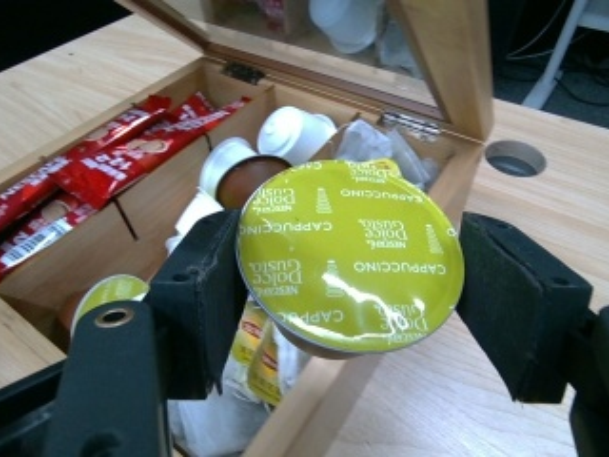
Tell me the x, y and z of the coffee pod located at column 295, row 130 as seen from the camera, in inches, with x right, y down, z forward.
(-0.5, -2.3, 9.9)
